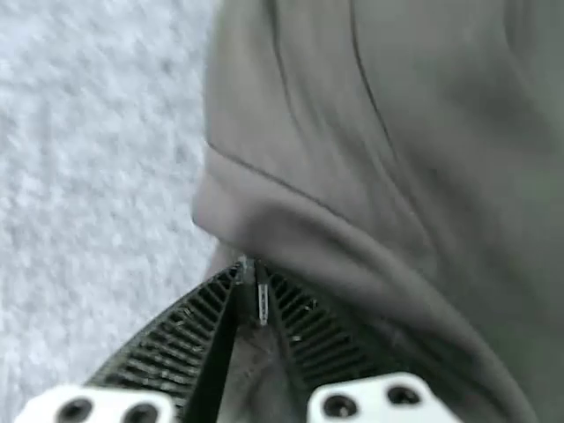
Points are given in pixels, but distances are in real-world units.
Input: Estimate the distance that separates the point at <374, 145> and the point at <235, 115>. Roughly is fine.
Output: around 5 centimetres
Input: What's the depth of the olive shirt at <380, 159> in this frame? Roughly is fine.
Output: around 13 centimetres
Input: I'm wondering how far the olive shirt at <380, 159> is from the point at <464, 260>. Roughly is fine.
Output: around 4 centimetres
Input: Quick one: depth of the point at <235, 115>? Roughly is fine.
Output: around 13 centimetres
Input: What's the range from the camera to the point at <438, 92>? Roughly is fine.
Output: around 12 centimetres
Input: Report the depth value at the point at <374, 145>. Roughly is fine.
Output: around 13 centimetres
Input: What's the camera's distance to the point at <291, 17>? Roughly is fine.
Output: around 13 centimetres
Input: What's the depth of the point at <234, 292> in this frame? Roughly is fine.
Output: around 12 centimetres
